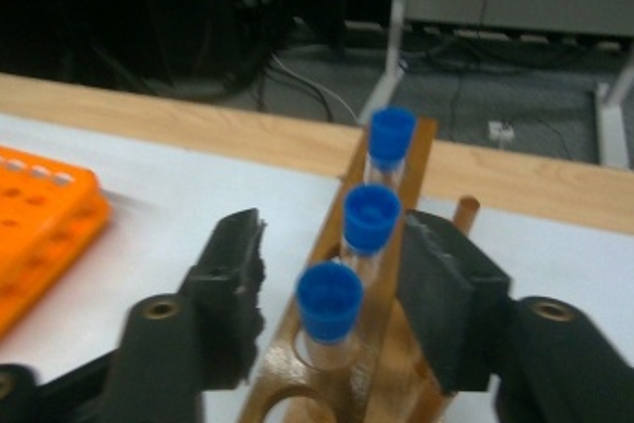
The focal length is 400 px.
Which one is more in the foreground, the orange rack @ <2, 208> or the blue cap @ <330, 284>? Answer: The blue cap.
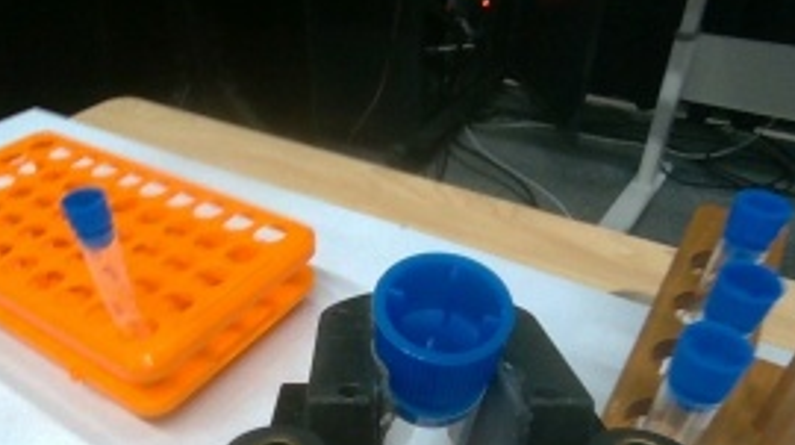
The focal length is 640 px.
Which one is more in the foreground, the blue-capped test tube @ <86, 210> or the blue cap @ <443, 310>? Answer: The blue cap.
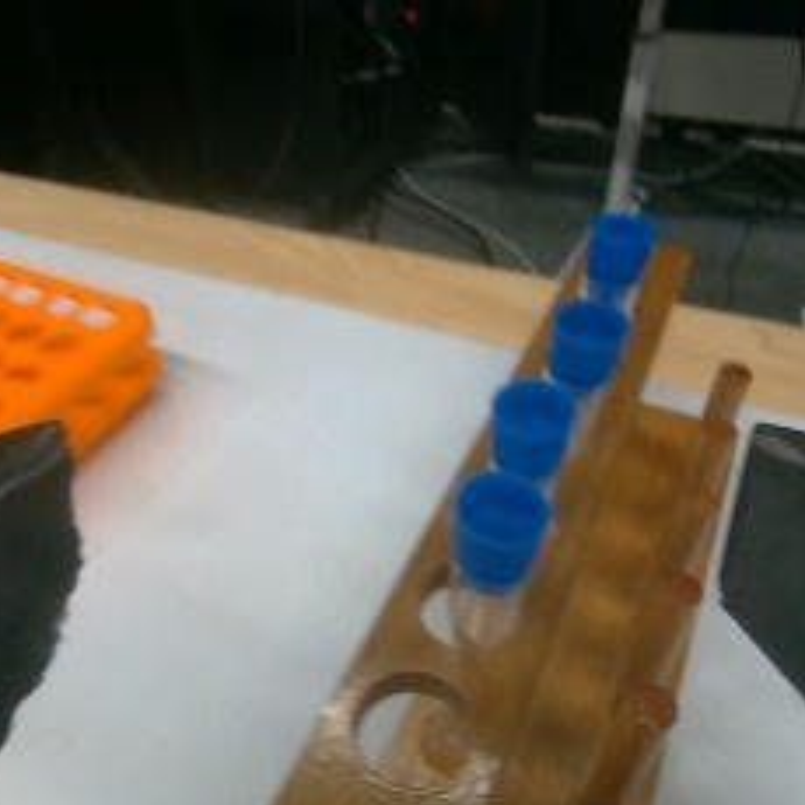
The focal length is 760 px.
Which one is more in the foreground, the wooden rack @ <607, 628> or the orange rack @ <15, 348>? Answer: The wooden rack.
